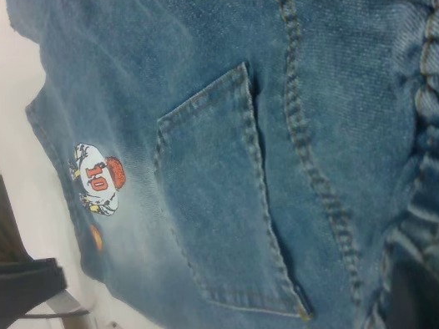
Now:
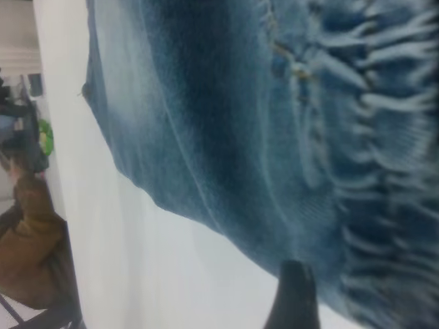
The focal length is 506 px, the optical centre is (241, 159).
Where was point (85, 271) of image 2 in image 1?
[20, 190]
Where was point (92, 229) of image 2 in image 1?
[19, 136]
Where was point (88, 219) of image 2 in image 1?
[14, 126]
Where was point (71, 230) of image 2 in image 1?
[0, 153]
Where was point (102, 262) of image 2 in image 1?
[34, 166]
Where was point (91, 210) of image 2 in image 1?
[15, 114]
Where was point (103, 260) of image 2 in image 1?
[35, 163]
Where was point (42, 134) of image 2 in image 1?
out of view
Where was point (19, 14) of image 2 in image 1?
out of view
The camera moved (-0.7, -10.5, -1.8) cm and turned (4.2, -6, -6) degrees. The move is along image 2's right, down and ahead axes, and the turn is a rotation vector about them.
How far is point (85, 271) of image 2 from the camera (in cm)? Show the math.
Same point in image 1: (20, 190)
Lens distortion: small
Without the rotation = (20, 190) rotated by (-4.2, 6, 6) degrees = (76, 206)
Parallax in y = 206 - 271 = -65 px
Pixels from centre = 206 - 159 = 47 px
Depth = (focal length * move down - pixels from centre * move ahead) / parallax = (506 * (-10.5) - 47 * (-1.8)) / (-65) = (-5313 - (-84.6)) / (-65) = -5228.4 / (-65) = 80.4 cm
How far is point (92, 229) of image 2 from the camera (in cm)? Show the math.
Same point in image 1: (19, 136)
Lens distortion: small
Without the rotation = (19, 136) rotated by (-4.2, 6, 6) degrees = (81, 154)
Parallax in y = 154 - 229 = -75 px
Pixels from centre = 154 - 159 = -5 px
Depth = (focal length * move down - pixels from centre * move ahead) / parallax = (506 * (-10.5) - (-5) * (-1.8)) / (-75) = (-5313 - 9) / (-75) = -5322 / (-75) = 71.0 cm
